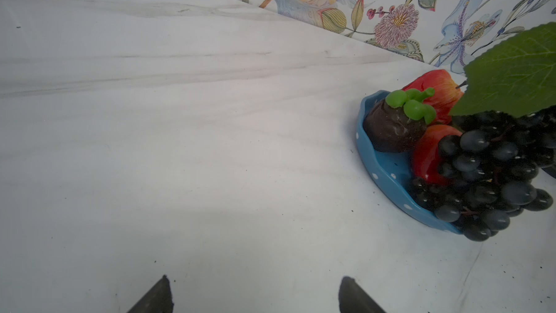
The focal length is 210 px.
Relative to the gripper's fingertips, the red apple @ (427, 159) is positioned 7.0 inches right, 0.0 inches up and 5.4 inches forward.
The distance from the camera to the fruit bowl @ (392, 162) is 9.7 inches.
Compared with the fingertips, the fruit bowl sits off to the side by 6.3 inches right.
